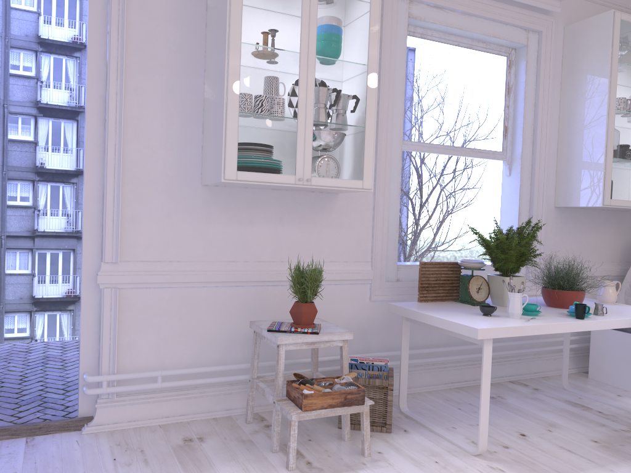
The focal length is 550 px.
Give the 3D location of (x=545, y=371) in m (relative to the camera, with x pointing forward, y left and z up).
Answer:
(4.00, -1.68, -0.98)

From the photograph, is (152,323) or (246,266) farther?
(246,266)

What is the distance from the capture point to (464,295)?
10.5 ft

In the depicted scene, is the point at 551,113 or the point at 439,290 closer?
the point at 439,290

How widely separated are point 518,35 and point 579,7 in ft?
2.05

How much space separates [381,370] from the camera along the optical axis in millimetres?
2994

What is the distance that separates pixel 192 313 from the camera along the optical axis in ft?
9.52

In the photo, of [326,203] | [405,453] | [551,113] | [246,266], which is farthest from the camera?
[551,113]

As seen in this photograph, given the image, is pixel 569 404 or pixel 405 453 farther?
pixel 569 404

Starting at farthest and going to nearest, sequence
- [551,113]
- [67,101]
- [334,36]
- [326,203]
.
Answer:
[67,101]
[551,113]
[326,203]
[334,36]

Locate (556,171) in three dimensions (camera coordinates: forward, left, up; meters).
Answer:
(4.01, -1.77, 0.48)

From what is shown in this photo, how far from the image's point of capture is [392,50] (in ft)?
11.0

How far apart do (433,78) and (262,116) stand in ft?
5.19

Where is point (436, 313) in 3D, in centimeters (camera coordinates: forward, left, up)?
(279, -62, -39)

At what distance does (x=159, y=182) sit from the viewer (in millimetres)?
2800

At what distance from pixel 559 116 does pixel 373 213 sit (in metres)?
1.73

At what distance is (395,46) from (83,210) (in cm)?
208

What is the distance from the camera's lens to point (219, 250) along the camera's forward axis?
2949 millimetres

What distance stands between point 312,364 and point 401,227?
3291 millimetres

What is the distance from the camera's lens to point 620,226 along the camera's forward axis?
4.35m

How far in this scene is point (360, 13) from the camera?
280 centimetres

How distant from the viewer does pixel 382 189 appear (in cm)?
337

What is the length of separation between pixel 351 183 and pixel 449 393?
62.3 inches
